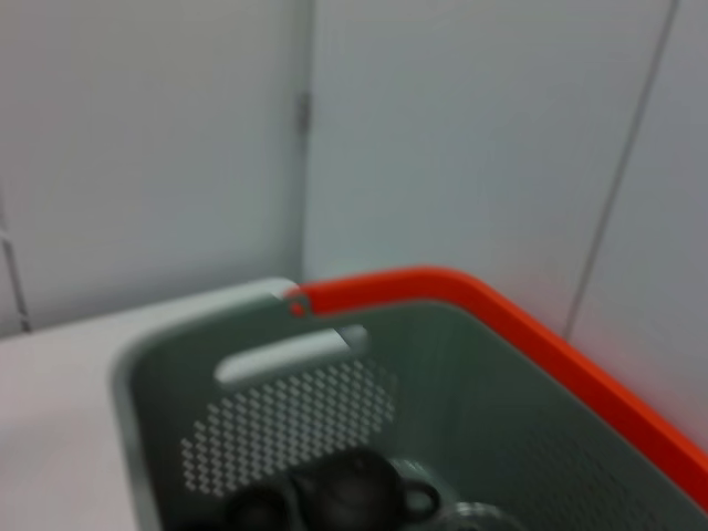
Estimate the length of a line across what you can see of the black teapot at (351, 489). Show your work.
Physical span: about 10.8 cm
Edges: (295, 489), (435, 489)
Span in the image = 435 - 295 = 140 px
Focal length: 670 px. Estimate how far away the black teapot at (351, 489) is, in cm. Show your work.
Distance = focal length * physical span / span in the image = 670 * 10.8 / 140 = 51.7 cm
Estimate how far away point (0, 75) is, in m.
0.569
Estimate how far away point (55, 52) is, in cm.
58.0
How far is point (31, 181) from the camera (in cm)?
63.3
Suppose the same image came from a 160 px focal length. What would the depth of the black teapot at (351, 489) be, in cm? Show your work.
Distance = focal length * physical span / span in the image = 160 * 10.8 / 140 = 12.3 cm
